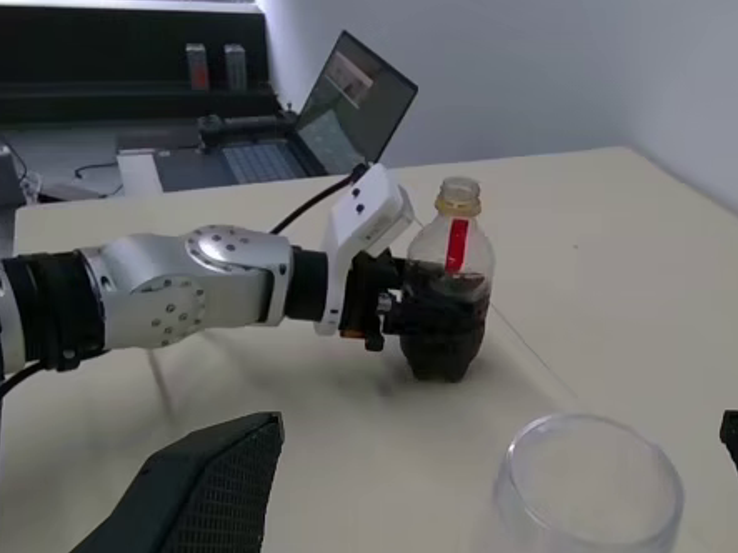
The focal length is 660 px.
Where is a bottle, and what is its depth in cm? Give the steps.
Location: (450, 254)
Edges: (406, 273), (490, 285)
Apparent span = sqrt((490 - 406)^2 + (285 - 273)^2) = 85 px
Physical span ≈ 5.9 cm
Depth = focal length * physical span / apparent span = 660 * 5.9 / 85 = 45.8 cm
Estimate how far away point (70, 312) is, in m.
0.35
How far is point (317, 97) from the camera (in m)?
1.06
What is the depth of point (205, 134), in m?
1.08
